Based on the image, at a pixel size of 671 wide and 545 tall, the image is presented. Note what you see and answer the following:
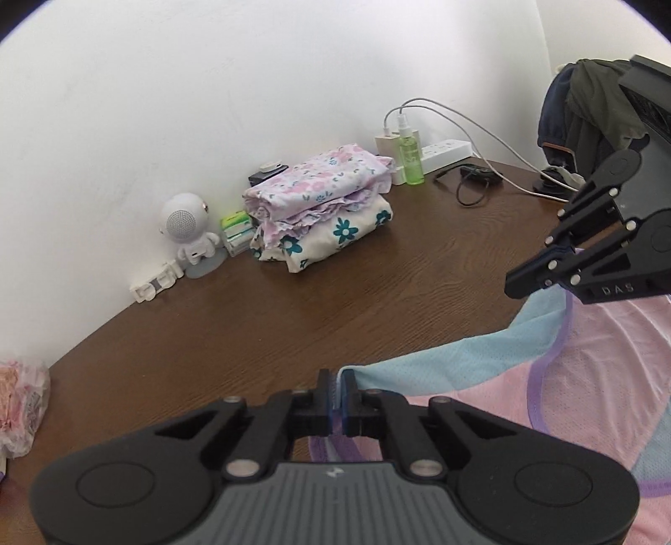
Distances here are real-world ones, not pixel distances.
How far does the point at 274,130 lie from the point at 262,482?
21.89 inches

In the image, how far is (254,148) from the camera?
484mm

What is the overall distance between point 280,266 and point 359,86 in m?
0.404

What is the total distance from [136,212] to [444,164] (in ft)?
1.861

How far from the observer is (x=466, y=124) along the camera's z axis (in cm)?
65.8

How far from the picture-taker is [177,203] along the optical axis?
1.358 feet

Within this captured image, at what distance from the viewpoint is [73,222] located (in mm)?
375

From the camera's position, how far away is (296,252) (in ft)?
1.155

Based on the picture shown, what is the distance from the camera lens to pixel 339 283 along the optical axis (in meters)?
0.350

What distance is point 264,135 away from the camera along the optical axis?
1.577 feet

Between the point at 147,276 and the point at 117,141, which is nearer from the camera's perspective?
the point at 117,141

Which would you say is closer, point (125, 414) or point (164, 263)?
point (125, 414)

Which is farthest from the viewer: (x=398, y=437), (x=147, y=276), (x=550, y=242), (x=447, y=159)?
(x=447, y=159)

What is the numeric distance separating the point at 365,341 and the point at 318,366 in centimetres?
4.7

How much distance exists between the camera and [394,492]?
5.0cm

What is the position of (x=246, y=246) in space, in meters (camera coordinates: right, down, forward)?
(-0.145, -0.091, 0.491)

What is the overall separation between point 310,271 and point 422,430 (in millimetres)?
322

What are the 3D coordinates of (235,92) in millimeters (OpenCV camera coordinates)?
(-168, -353, 418)

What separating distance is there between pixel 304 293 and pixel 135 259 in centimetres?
34.3

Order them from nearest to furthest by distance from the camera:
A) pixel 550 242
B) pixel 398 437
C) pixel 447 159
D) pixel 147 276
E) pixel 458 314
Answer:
pixel 398 437 < pixel 550 242 < pixel 458 314 < pixel 147 276 < pixel 447 159

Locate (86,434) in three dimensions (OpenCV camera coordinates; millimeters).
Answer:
(-310, 164, 268)

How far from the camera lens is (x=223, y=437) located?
0.075m

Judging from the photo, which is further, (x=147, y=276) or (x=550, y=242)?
(x=147, y=276)
